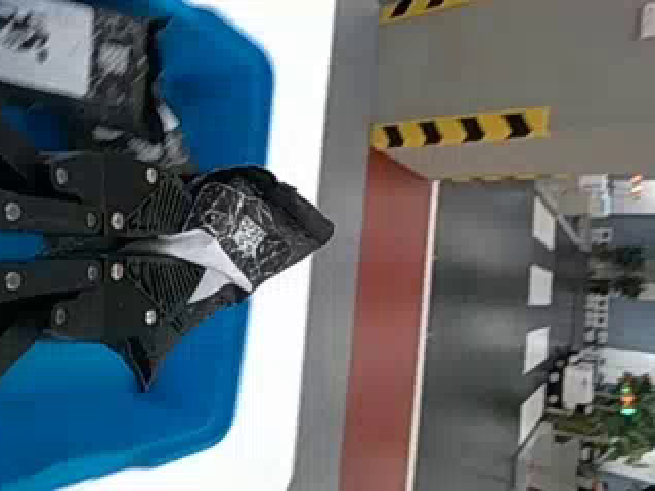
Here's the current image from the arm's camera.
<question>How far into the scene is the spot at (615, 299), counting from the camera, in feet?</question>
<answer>38.0 feet</answer>
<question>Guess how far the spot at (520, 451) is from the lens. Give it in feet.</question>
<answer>19.2 feet</answer>
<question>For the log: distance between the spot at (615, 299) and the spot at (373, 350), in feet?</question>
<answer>38.8 feet</answer>
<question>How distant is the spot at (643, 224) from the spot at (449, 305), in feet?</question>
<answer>35.6 feet</answer>
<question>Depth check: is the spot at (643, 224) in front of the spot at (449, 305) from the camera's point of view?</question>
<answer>no</answer>
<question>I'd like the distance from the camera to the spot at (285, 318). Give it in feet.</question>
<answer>1.7 feet</answer>
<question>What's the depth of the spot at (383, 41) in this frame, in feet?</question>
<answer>7.1 feet</answer>
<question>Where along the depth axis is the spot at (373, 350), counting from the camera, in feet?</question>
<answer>8.1 feet</answer>
